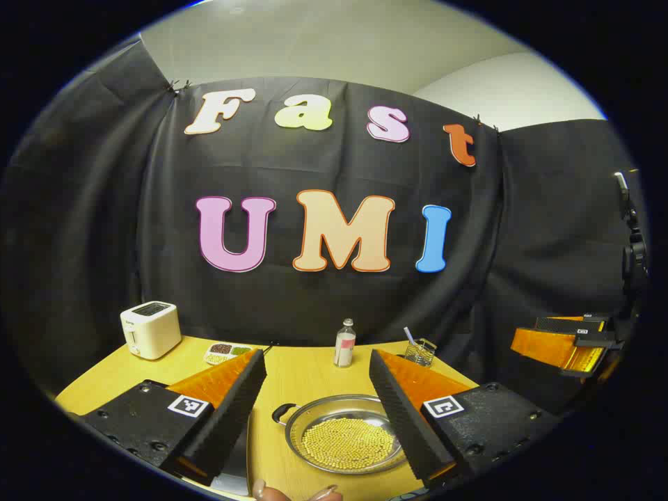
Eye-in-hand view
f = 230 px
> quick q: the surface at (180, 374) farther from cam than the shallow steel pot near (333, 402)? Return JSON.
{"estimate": true}
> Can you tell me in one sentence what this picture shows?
A fisheye view shows a gripper's two jaws over a wooden table with a metal pan of small yellow pieces, a toaster and a bottle, in front of a black curtain with colourful letters spelling "Fast UMI".
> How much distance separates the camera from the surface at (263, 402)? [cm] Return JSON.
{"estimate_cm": 40.0}
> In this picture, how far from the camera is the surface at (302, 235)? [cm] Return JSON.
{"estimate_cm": 74.5}
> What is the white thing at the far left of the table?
A toaster
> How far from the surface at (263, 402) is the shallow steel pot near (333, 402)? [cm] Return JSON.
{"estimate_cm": 18.5}
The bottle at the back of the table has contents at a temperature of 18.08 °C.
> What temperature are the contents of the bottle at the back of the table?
The bottle's contents are at 18.08 °C.
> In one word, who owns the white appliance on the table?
Unknown
